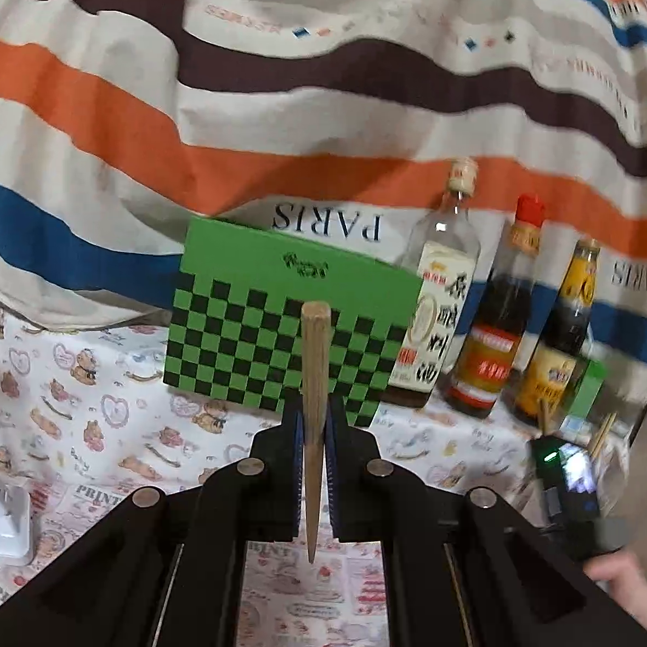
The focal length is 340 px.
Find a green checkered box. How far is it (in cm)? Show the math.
Pixel: (289, 310)
Opposite edges: (173, 299), (398, 350)
Size in the image = √((398 − 173)² + (350 − 299)²) = 231 px
Physical size ≈ 17.4 cm
Depth = focal length × physical size / size in the image = 340 × 17.4 / 231 = 25.6 cm
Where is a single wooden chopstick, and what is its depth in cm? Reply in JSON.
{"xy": [315, 365], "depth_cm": 10.0}
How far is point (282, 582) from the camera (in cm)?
22.9
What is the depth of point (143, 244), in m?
0.287
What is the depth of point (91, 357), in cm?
26.2
